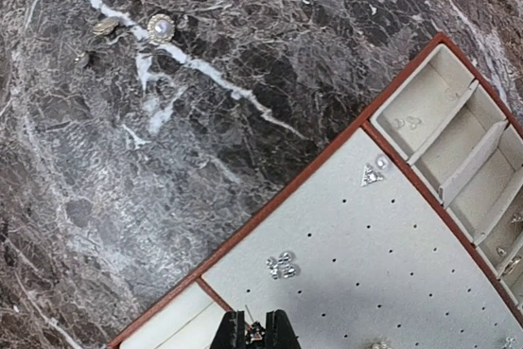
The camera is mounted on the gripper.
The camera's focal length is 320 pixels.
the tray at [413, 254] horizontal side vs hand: Right
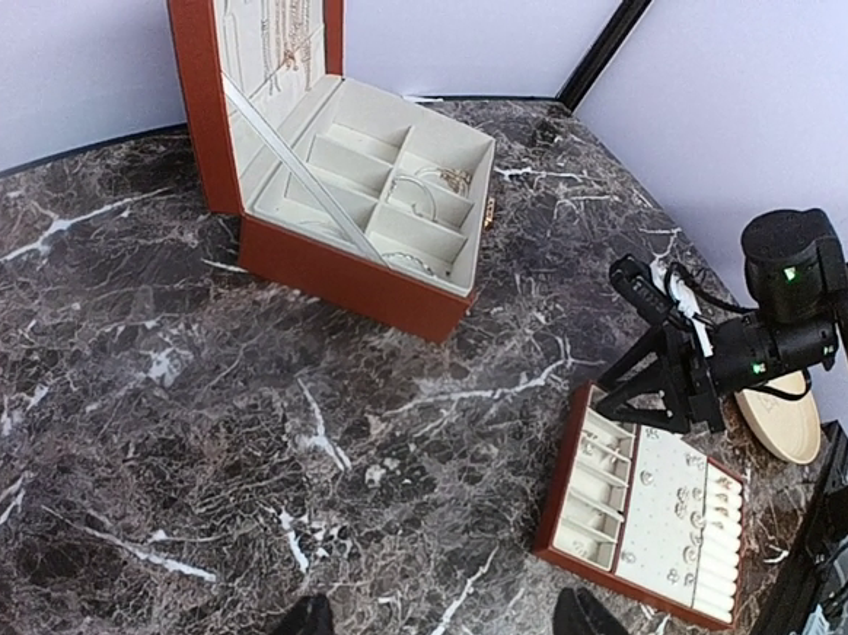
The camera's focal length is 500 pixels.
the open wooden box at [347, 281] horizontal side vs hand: Left
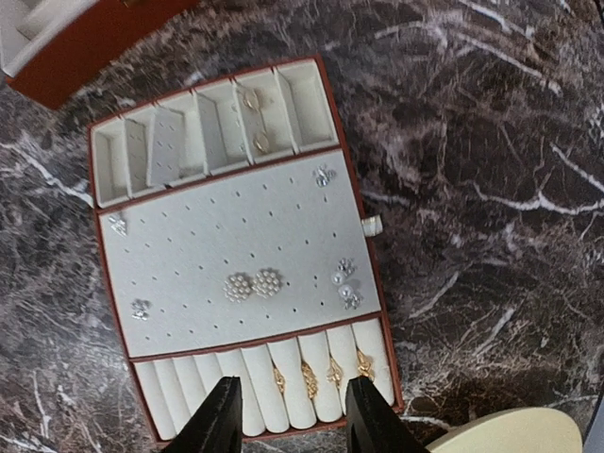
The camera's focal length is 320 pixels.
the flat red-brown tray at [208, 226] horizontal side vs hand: Left
